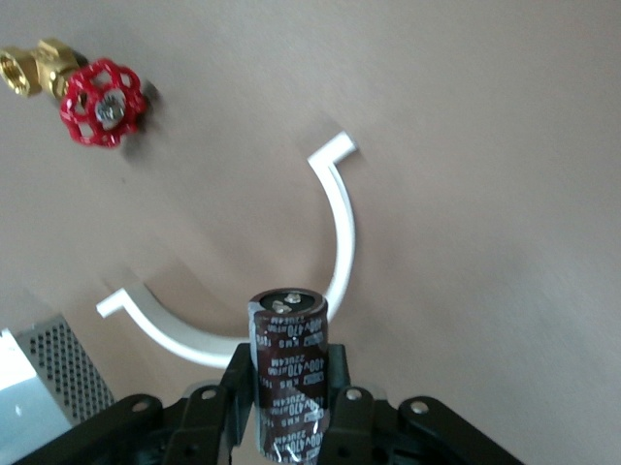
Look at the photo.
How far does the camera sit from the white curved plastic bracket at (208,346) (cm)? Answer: 25.2 cm.
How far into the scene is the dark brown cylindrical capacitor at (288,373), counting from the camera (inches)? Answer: 5.2 in.
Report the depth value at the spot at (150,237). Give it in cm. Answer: 25.8 cm.
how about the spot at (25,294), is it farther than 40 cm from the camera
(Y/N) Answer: N.
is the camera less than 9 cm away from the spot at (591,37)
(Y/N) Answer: N.
